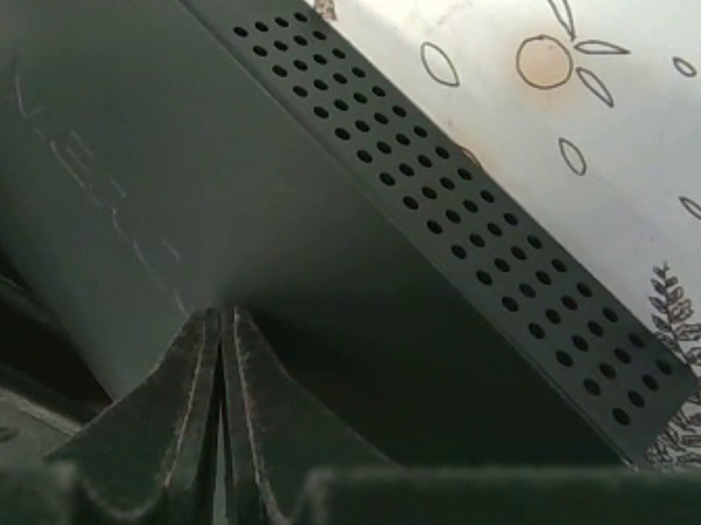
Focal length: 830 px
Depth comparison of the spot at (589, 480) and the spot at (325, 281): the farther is the spot at (325, 281).
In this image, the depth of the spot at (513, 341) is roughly 11 centimetres.
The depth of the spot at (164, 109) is 14 centimetres.
